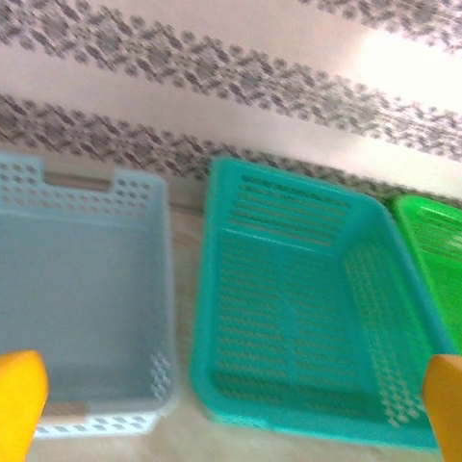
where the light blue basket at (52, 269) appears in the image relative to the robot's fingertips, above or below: Above.
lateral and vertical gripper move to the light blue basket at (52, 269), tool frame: 20.4 centimeters to the left / 15.0 centimeters down.
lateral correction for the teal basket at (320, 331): Right.
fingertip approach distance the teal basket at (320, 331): 30.3 centimeters.
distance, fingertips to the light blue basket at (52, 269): 38.7 centimeters.
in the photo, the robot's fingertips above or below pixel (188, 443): Above.
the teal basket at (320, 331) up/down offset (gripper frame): 24.5 centimeters down.
